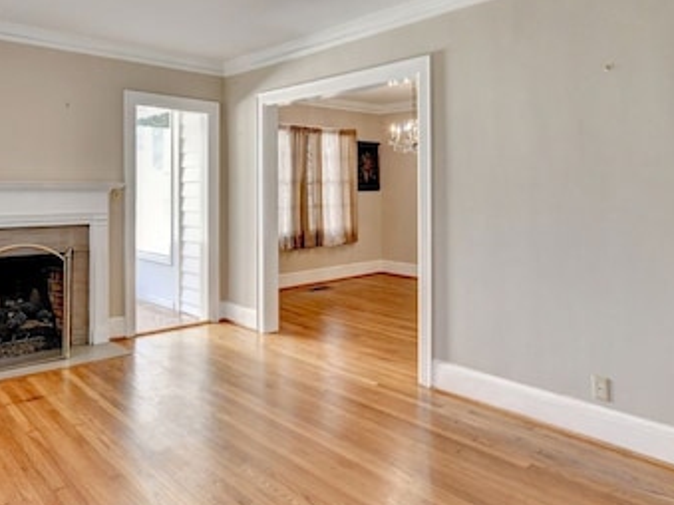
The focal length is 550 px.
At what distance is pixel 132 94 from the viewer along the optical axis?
178 inches

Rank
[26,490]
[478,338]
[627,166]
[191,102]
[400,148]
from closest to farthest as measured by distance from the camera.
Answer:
[26,490] < [627,166] < [478,338] < [191,102] < [400,148]

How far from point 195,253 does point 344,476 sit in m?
3.29

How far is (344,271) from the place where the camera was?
8.13 m

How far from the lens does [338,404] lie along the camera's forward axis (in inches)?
139

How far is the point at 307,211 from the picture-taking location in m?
7.41

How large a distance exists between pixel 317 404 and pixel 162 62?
10.7ft

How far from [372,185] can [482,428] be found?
217 inches

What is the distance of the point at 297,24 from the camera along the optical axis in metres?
4.08

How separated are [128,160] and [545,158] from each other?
325 cm

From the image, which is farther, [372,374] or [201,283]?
[201,283]

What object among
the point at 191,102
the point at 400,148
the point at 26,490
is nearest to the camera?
the point at 26,490

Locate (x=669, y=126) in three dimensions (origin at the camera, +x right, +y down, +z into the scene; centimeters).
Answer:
(156, -63, 289)

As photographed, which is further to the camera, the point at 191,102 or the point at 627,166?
the point at 191,102

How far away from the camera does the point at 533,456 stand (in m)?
3.04

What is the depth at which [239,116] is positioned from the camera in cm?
511

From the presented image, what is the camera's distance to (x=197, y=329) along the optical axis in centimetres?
513

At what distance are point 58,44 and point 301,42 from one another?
1.98 m

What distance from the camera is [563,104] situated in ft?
10.5

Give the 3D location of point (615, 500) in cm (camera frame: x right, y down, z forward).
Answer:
(113, 102, 267)

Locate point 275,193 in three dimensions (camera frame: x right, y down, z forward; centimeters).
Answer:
(-60, -56, 507)

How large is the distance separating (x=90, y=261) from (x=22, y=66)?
1642mm

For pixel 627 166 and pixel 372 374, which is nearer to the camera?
pixel 627 166
